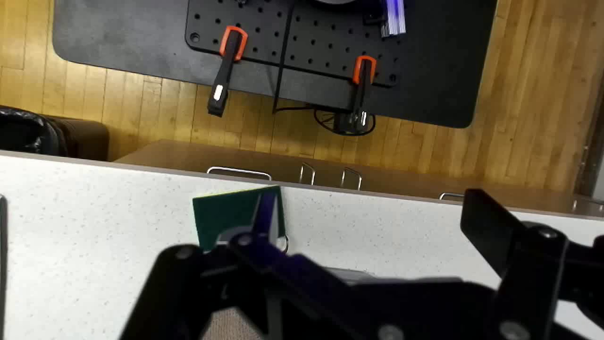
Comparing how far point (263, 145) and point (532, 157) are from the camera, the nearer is point (263, 145).
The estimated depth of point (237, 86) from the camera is 20.2 in.
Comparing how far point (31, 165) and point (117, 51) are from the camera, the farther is point (117, 51).
